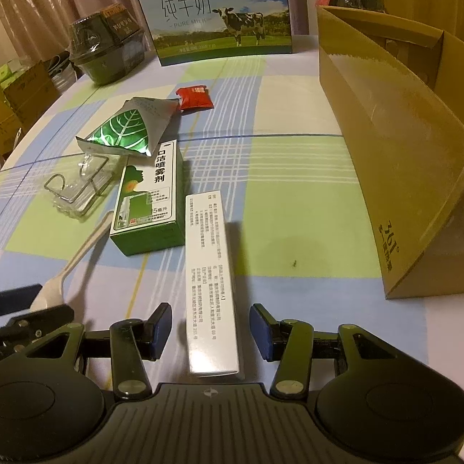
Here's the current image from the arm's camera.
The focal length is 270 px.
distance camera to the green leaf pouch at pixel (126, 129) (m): 0.24
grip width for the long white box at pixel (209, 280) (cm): 3
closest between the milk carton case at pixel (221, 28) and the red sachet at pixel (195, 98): red sachet
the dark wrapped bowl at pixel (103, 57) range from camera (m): 0.41
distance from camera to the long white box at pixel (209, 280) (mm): 153
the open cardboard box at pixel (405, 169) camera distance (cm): 12
